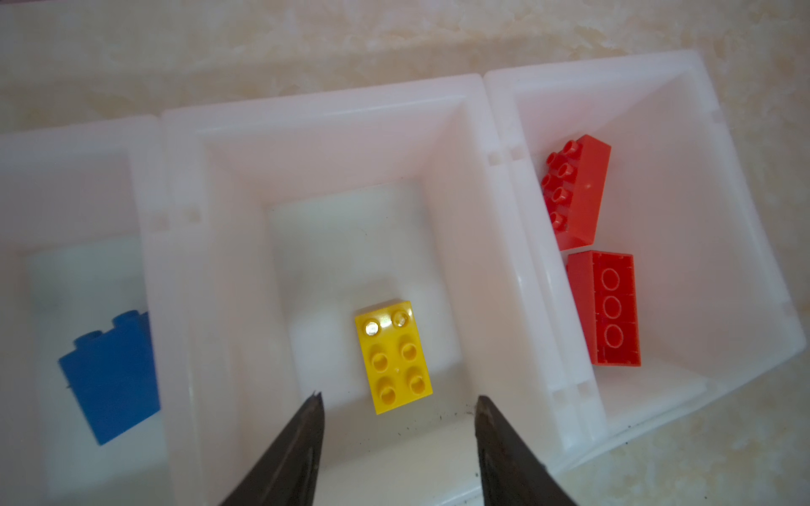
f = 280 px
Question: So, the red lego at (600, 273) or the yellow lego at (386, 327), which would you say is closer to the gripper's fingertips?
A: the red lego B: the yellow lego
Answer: B

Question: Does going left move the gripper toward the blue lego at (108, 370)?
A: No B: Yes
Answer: B

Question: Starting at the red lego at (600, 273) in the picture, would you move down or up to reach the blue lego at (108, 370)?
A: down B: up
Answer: A

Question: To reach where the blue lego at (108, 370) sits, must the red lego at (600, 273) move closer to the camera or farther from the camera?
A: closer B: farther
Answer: A

